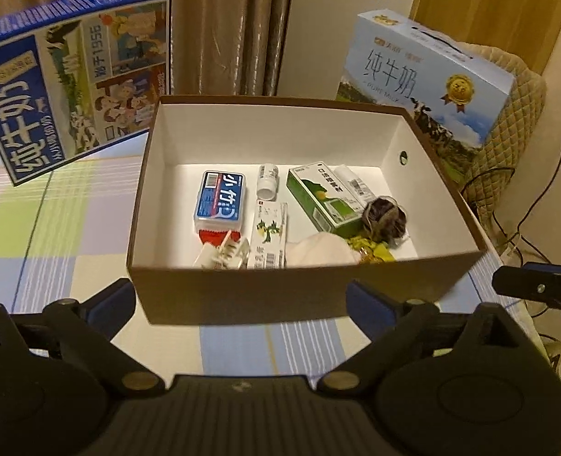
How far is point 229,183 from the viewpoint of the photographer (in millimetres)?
423

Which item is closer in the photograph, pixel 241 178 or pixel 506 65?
pixel 241 178

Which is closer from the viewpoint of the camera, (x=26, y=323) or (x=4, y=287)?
(x=26, y=323)

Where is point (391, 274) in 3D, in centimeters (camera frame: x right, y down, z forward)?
(10.1, 4.3, 29.9)

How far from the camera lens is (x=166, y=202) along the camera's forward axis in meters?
0.427

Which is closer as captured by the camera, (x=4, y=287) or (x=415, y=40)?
(x=4, y=287)

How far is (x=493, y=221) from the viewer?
95.2 centimetres

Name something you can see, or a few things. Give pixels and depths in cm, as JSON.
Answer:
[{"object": "checked counter", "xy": [34, 238], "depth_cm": 35.3}]

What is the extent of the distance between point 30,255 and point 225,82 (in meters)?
1.281

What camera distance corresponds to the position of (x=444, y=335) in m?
0.089

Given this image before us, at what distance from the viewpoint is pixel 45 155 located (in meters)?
0.397

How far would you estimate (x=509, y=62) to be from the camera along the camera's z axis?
1.916ft

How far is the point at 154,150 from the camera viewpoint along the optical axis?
14.53 inches

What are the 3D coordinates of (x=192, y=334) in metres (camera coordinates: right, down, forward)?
(-0.088, 0.111, 0.334)

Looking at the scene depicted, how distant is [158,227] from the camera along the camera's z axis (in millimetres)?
393

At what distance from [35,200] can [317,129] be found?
0.411 metres

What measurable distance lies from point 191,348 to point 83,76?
1.182 feet

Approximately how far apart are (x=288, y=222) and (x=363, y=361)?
1.229 feet
